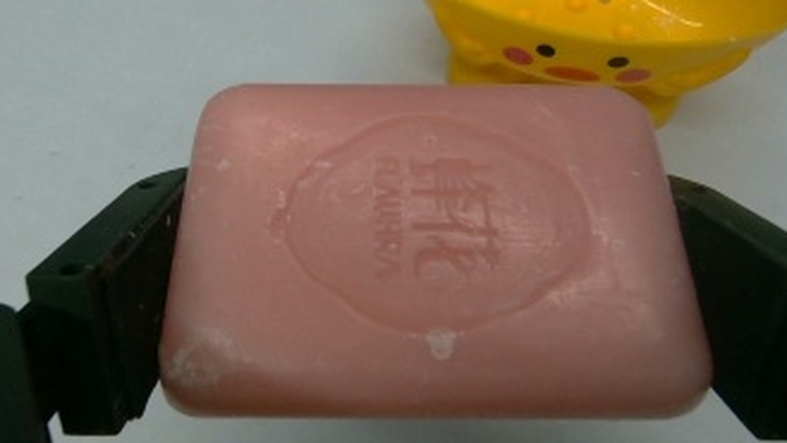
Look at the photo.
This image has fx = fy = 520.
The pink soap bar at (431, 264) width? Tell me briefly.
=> The pink soap bar at (431, 264) is approximately 4.9 centimeters in width.
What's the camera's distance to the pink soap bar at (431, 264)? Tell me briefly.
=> The camera is separated from the pink soap bar at (431, 264) by 7.1 centimeters.
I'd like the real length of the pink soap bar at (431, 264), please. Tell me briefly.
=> At its longest, the pink soap bar at (431, 264) measures roughly 7.2 centimeters.
